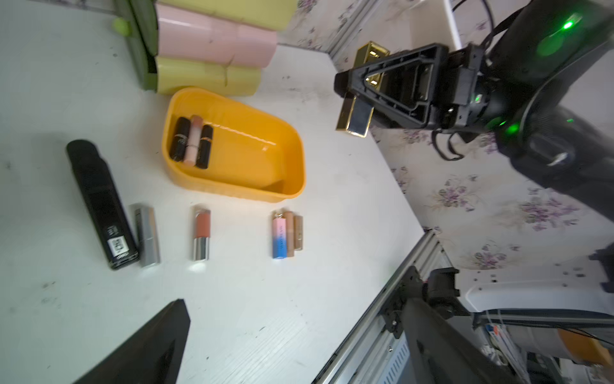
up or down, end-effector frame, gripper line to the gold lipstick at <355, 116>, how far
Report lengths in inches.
Roughly 2.2 inches up.
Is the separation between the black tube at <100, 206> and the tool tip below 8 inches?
no
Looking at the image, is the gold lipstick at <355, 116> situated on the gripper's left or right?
Hmm, right.
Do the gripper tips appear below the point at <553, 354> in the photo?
No.
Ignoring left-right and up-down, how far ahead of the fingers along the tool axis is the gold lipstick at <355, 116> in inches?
The gold lipstick at <355, 116> is 5.7 inches ahead.
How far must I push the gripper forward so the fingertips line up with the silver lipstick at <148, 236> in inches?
6.6 inches along the approach axis.
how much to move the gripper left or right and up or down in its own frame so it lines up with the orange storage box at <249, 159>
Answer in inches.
Move 4.3 inches left and 2.3 inches down.
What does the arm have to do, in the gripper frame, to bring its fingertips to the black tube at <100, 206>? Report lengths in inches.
Go 9.3 inches left, 1.7 inches down and 6.1 inches forward.
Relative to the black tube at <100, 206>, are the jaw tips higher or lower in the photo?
In the photo, the jaw tips appear lower than the black tube at <100, 206>.
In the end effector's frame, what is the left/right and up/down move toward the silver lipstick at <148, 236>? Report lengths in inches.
Move 8.1 inches left and 3.7 inches down.
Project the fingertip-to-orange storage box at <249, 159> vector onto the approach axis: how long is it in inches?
About 14.1 inches.
